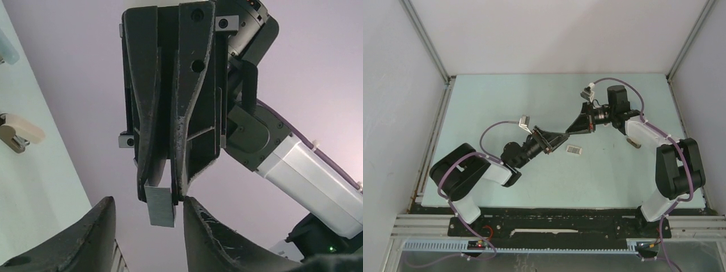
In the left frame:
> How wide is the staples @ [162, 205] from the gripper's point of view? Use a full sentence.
The width across the staples @ [162, 205] works out to 12 mm.
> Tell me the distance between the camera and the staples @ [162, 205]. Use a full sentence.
The distance between the camera and the staples @ [162, 205] comes out to 141 mm.
